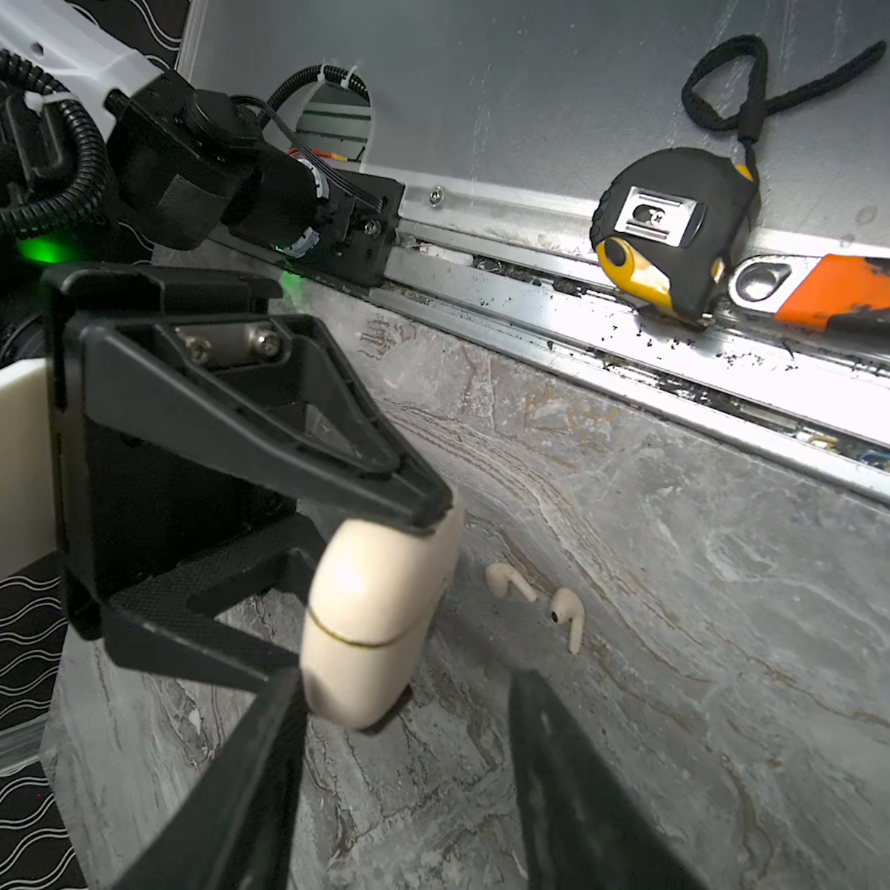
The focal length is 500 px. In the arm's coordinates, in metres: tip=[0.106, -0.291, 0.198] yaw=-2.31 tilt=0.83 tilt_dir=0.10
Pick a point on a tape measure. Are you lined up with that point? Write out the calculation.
Tape measure: pixel (675, 214)
Where the gripper would land, going straight down: (651, 543)
Offset right in the image ≈ 0.020 m
Offset up in the image ≈ 0.136 m
Image right, in the arm's axes = (cos(yaw), sin(yaw)) = (cos(-2.31), sin(-2.31)) = (-0.674, -0.739)
Image up, in the arm's axes = (-sin(yaw), cos(yaw)) = (0.739, -0.674)
Move = offset right × image right + offset up × image up = 0.020 × (-0.674, -0.739) + 0.136 × (0.739, -0.674) = (0.087, -0.106) m
Goal = tip + move = (0.106, -0.291) + (0.087, -0.106) = (0.193, -0.397) m
Length of the move = √(0.087² + (-0.106)²) = 0.137 m
Lined up (within 0.02 m)? 0.137 ≥ 0.02, so no
